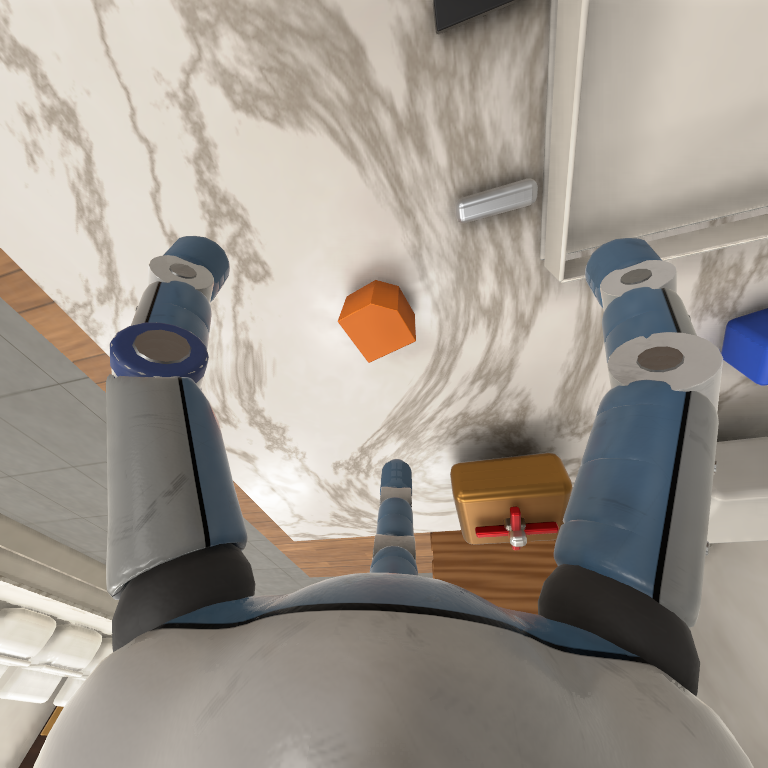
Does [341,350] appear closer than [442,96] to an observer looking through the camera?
No

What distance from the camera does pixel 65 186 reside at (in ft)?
0.727

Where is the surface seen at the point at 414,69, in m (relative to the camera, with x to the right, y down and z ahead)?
(0.017, -0.178, 0.174)

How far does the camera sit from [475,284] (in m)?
0.250

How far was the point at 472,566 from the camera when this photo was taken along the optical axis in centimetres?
161.6

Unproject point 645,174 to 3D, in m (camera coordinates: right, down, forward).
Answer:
(0.166, -0.133, 0.195)

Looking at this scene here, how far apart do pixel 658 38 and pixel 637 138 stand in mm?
42

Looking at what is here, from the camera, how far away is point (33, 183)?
0.222 metres

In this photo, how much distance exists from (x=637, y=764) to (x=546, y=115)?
0.257 meters

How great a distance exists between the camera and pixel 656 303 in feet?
0.242

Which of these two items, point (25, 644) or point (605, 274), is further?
point (25, 644)

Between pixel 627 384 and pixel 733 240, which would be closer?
pixel 627 384

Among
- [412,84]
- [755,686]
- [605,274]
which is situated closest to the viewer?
[605,274]

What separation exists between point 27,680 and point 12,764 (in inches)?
93.47

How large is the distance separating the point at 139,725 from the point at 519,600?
6.111ft

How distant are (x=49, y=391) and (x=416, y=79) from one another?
7.421 feet

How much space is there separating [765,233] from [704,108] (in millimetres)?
80

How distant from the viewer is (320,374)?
0.319 metres

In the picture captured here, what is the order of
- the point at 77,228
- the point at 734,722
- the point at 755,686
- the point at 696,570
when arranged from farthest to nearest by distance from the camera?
the point at 734,722
the point at 755,686
the point at 77,228
the point at 696,570

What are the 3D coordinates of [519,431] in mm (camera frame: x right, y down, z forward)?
(158, 55, 357)

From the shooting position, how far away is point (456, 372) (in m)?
0.308

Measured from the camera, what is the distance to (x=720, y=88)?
16.9 cm

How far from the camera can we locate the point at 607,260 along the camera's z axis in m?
0.094
